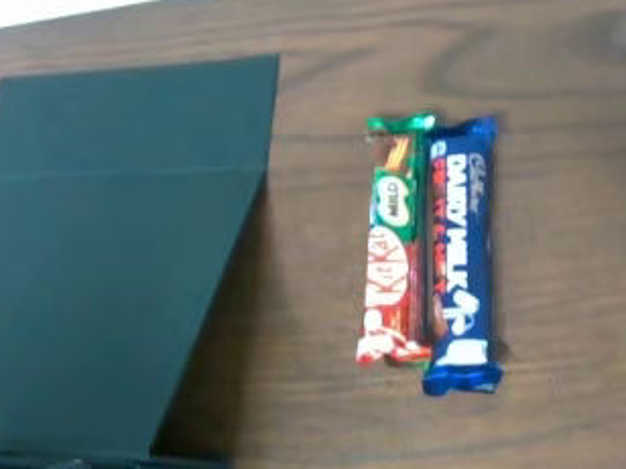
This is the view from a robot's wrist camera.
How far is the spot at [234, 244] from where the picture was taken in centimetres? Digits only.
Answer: 35.5
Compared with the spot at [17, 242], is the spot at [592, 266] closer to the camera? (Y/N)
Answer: Y
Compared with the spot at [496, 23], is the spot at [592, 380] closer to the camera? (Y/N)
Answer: Y
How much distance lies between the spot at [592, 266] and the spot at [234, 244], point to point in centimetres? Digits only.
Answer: 18.5
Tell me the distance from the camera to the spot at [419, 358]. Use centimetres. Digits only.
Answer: 31.5
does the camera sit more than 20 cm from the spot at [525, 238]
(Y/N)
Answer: Y
